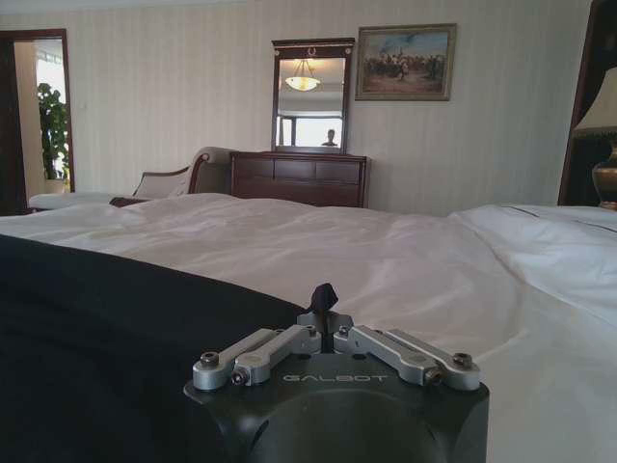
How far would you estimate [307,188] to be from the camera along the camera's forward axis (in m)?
3.071

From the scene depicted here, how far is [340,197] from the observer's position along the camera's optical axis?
3017 mm

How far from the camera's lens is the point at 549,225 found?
2.405ft

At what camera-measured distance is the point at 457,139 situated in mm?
3177

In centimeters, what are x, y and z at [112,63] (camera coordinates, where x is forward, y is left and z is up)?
(383.1, 196.7, 177.0)

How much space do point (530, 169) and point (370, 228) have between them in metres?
2.709

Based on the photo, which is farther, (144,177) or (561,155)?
(144,177)

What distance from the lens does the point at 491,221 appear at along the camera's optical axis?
42.36 inches

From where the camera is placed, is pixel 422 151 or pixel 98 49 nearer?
pixel 422 151

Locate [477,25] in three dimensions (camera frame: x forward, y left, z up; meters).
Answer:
(3.001, -1.393, 1.690)

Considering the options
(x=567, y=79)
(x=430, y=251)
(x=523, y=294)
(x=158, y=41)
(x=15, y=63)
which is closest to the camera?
(x=523, y=294)

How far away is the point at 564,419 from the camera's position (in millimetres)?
247

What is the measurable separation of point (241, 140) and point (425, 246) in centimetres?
314.6

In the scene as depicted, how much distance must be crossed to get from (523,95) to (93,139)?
4.169m

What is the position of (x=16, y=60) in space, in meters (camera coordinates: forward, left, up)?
(4.135, 3.177, 1.942)

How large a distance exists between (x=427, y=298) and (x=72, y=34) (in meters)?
4.789

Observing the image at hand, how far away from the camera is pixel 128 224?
913 mm

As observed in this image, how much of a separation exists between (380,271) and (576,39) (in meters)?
3.369

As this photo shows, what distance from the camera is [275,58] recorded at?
3.376 m

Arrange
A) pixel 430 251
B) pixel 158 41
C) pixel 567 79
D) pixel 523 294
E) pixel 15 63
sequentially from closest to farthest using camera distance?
pixel 523 294
pixel 430 251
pixel 567 79
pixel 158 41
pixel 15 63

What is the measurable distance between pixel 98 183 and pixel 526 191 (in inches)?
166.11

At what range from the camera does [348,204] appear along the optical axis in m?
3.014

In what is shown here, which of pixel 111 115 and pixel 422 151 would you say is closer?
pixel 422 151
